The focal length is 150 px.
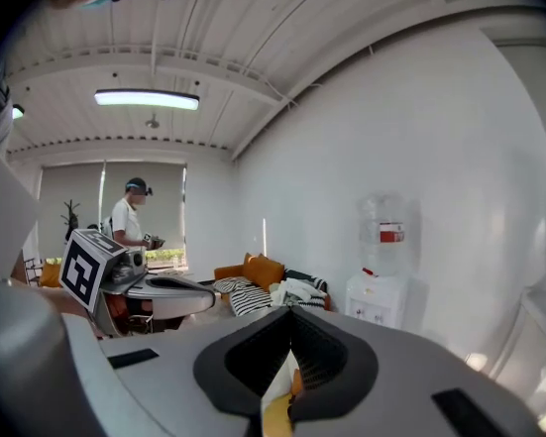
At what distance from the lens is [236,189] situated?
125.40 inches

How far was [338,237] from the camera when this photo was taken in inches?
44.18

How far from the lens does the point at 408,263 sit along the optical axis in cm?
65.0

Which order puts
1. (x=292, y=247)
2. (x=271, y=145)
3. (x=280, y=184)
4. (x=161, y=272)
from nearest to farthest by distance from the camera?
(x=292, y=247)
(x=280, y=184)
(x=271, y=145)
(x=161, y=272)

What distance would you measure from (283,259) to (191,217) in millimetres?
2022

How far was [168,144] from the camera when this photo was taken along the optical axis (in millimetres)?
2470

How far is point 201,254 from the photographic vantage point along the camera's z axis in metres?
2.729

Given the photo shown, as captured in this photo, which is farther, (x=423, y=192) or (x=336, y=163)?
(x=336, y=163)

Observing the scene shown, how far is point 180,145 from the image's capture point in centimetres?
259.8

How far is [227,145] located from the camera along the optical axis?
293.2 cm

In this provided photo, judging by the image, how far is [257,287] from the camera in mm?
1723

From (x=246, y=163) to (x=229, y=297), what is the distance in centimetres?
231.0

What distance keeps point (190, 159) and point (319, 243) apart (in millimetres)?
2931

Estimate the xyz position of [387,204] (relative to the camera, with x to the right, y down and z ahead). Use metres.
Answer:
(0.569, -0.081, 0.618)

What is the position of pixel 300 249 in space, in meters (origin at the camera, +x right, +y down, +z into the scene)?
(0.286, 0.319, 1.499)

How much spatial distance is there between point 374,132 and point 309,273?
1.336 m

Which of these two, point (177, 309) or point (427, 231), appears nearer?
point (177, 309)

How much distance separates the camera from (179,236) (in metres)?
2.681

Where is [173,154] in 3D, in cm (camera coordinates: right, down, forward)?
(-191.1, -125.2, 255.7)

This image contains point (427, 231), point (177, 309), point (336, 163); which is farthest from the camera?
point (336, 163)

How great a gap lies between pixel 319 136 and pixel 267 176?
0.996 m

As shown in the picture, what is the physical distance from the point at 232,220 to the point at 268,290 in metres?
1.865

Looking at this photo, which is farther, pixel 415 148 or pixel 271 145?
pixel 271 145
